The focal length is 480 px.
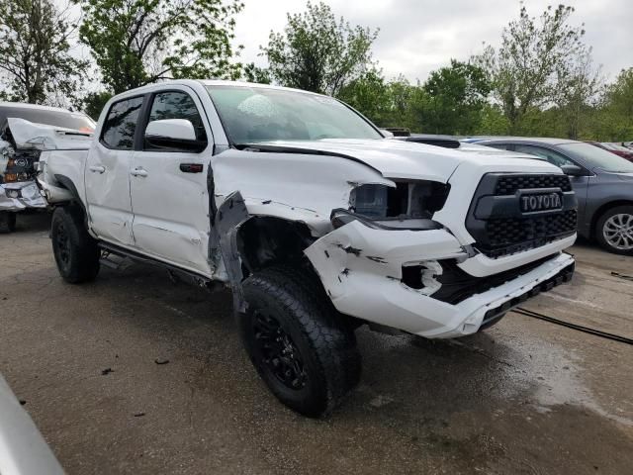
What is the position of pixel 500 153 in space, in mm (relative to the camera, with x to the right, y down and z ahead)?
(1096, -497, 2844)

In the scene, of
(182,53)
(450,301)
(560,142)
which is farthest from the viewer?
(182,53)

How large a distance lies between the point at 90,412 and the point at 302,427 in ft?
3.85

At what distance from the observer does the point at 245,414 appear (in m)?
2.60

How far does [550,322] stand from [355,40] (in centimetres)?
2725

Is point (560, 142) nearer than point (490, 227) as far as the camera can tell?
No

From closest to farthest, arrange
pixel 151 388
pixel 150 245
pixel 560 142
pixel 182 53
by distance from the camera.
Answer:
pixel 151 388, pixel 150 245, pixel 560 142, pixel 182 53

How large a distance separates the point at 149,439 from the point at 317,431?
2.75ft

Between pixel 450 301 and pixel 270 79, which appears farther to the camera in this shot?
pixel 270 79

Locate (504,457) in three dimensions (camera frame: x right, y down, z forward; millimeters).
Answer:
(885, 1034, 2248)

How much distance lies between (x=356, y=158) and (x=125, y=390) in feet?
6.38

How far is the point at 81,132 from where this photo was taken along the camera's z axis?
7816 mm

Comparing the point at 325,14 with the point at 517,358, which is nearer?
the point at 517,358

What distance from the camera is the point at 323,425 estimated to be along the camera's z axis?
2.50m

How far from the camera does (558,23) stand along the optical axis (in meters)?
25.7

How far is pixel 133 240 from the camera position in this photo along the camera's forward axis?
3850mm

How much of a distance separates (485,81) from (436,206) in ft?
111

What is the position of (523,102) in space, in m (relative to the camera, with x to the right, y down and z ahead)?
(11.80, -7.69, 27.25)

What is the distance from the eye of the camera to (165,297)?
181 inches

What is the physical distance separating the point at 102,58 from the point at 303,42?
36.5 ft

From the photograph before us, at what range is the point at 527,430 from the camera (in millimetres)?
2465

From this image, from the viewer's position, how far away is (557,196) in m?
2.70

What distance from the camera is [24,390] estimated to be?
285 centimetres
